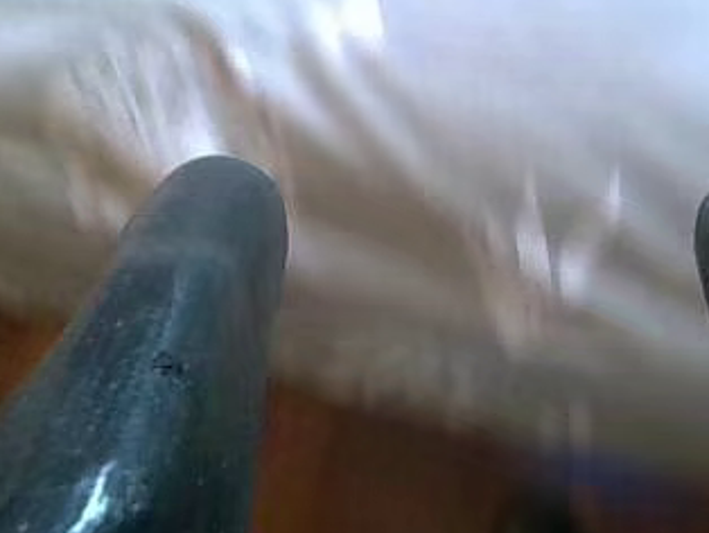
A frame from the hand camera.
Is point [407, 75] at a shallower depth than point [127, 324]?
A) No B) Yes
A
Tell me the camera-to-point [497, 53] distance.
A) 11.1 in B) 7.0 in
A
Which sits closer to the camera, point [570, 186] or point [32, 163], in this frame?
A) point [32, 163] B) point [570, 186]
B
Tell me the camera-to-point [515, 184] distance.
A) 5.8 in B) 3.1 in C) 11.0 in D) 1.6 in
C
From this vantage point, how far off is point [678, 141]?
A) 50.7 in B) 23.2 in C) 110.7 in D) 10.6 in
D
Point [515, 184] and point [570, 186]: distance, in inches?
0.7 in
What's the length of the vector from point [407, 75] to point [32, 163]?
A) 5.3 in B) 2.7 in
A
